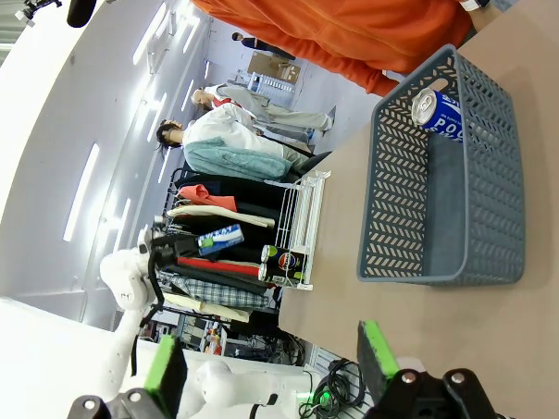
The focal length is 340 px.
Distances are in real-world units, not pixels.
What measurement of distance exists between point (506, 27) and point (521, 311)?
0.45 meters

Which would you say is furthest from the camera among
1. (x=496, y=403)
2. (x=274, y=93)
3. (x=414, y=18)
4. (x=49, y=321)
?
(x=274, y=93)

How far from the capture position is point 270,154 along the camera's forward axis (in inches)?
93.21

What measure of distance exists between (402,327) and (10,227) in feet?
8.66

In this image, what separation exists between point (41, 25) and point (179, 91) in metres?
3.41

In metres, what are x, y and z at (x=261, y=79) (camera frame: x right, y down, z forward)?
(-0.312, -2.279, 5.552)

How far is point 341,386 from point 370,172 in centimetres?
68.3

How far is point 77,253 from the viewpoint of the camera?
3.06 metres

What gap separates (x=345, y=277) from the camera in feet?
2.51

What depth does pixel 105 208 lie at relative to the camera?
140.60 inches

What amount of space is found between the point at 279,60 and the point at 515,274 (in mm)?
5836

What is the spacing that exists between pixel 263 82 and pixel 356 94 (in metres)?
2.74

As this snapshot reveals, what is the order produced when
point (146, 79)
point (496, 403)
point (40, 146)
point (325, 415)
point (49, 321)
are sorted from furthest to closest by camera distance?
point (146, 79)
point (40, 146)
point (49, 321)
point (325, 415)
point (496, 403)

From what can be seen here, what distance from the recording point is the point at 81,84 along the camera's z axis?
248.3 cm

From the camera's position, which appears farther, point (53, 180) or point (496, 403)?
point (53, 180)

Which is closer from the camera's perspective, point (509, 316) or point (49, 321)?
point (509, 316)

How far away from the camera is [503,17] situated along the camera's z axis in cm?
41.6

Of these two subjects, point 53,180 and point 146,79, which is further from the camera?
point 146,79

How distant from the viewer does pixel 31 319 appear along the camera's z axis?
132.5 centimetres

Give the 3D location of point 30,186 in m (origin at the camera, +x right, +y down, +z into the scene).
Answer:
(-1.948, -0.196, 2.107)

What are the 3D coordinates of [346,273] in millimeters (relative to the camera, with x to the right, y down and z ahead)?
(159, 150, 771)

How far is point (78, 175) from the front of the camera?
284.1 centimetres

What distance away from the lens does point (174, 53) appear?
4.45 meters
